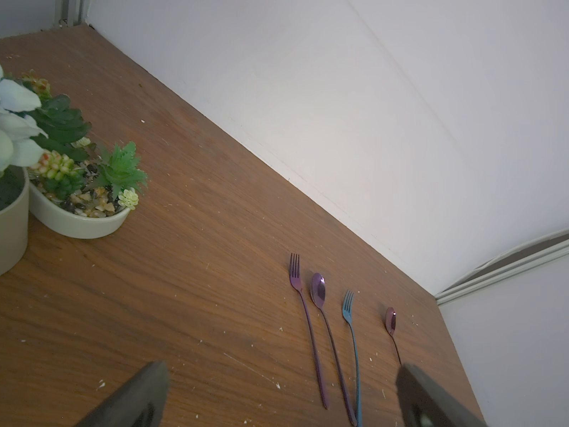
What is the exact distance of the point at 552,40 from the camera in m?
0.47

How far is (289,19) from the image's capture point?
46.6 centimetres

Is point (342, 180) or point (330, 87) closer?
point (330, 87)

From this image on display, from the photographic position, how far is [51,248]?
227 mm

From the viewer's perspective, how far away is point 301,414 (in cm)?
29.4

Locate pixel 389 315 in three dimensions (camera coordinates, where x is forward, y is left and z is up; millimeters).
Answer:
(554, -246, -225)

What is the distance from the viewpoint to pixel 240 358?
286 mm

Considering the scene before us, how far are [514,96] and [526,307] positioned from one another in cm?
59.5

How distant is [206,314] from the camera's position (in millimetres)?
291

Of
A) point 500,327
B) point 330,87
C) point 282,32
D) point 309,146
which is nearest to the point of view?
point 282,32

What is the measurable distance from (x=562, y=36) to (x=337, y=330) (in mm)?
643

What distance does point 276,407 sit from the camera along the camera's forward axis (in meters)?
0.28

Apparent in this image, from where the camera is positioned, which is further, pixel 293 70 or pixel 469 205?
pixel 469 205

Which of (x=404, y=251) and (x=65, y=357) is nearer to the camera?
(x=65, y=357)

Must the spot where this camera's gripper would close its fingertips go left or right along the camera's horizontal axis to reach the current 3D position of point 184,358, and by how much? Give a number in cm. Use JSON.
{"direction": "left", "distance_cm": 10.5}

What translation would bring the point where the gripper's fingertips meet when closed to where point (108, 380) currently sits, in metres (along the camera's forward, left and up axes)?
(0.104, 0.151, -0.079)

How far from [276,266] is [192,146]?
0.27 metres

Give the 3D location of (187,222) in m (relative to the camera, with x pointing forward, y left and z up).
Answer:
(0.355, 0.146, -0.014)

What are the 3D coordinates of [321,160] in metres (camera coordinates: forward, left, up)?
(0.610, -0.092, 0.121)

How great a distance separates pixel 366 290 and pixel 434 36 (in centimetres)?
51.0

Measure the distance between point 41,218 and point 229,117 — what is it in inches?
16.11

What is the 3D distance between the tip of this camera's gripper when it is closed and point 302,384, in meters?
0.28

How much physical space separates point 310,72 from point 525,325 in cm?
90.5

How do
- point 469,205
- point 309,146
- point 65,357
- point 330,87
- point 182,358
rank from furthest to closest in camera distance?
point 469,205 → point 309,146 → point 330,87 → point 182,358 → point 65,357

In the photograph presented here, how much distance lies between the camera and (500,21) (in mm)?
454

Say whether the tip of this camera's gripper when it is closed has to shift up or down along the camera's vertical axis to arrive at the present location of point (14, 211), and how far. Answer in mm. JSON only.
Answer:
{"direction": "up", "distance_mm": 58}

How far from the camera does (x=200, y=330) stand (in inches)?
10.80
